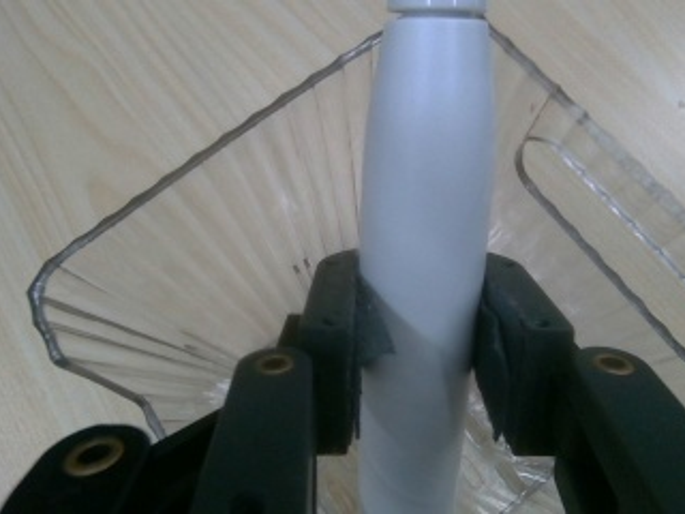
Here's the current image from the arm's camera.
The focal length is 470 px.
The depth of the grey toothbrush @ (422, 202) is 8.1 cm.
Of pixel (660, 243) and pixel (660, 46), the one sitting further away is pixel (660, 46).
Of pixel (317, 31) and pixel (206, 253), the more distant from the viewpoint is pixel (317, 31).
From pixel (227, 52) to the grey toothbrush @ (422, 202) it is 18.6 cm.
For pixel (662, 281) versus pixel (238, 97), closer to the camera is pixel (662, 281).
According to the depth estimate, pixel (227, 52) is 22.9 cm from the camera.
